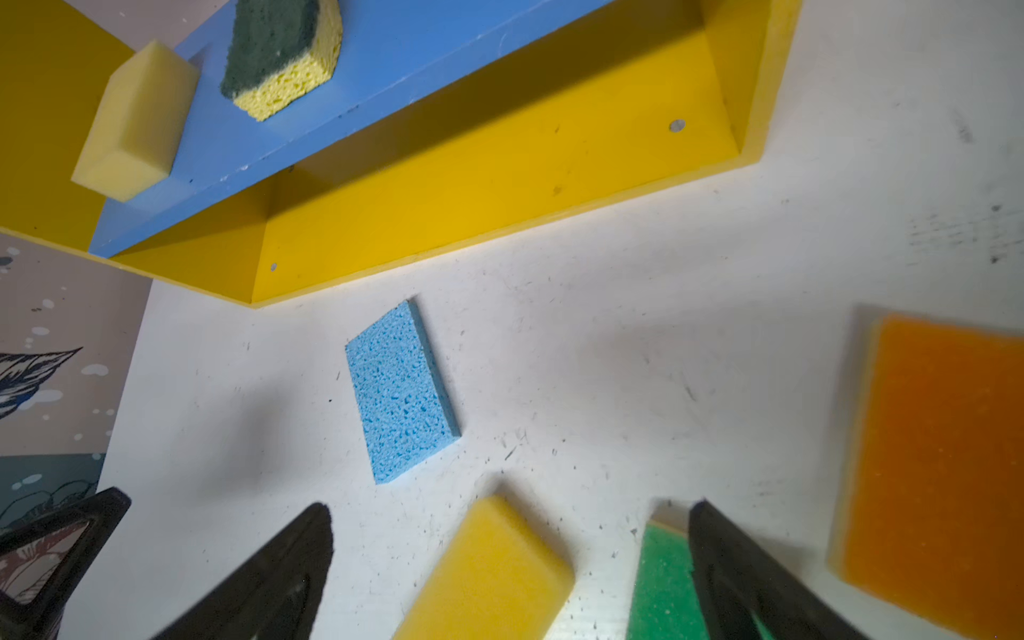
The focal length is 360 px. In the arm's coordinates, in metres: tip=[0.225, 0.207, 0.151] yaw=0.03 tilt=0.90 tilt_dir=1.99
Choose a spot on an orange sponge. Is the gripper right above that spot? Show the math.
Orange sponge: at (936, 465)
Where the gripper would land: (612, 485)
Error right in the picture ≈ 0.137 m
Error up in the picture ≈ 0.014 m
Picture right, in the arm's axes = (cos(yaw), sin(yaw)) = (cos(0.03), sin(0.03)) = (1.000, 0.030)
Picture up, in the arm's axes = (-sin(yaw), cos(yaw)) = (-0.030, 1.000)
Move = error right · picture right + error up · picture up = 0.137 · (1.000, 0.030) + 0.014 · (-0.030, 1.000) = (0.137, 0.018) m
Target = tip + move = (0.225, 0.207) + (0.137, 0.018) = (0.362, 0.225) m
Distance to move = √(0.137² + 0.018²) = 0.138 m
Lined up (within 0.02 m)? 0.138 ≥ 0.02, so no
